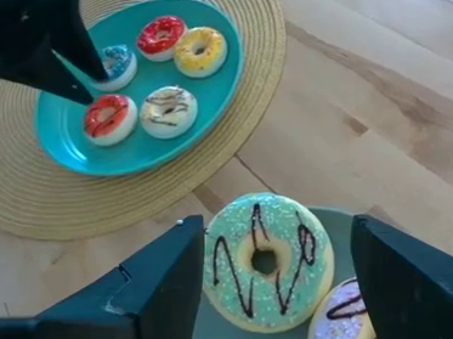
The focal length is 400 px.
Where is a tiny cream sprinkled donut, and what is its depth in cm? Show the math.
Position in the image: (203, 47)
Opposite edges: (175, 52), (226, 52)
Size in pixels = 226 − 175 = 51 px
Physical size ≈ 4.7 cm
Depth = focal length × physical size / size in pixels = 400 × 4.7 / 51 = 36.9 cm
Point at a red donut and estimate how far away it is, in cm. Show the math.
Position in the image: (165, 29)
Opposite edges: (149, 59), (171, 15)
Size in pixels = √((171 − 149)² + (59 − 15)²) = 49 px
Physical size ≈ 4.9 cm
Depth = focal length × physical size / size in pixels = 400 × 4.9 / 49 = 40.0 cm
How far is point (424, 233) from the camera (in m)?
0.254
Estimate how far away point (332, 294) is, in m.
0.220
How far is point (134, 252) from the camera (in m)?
0.303
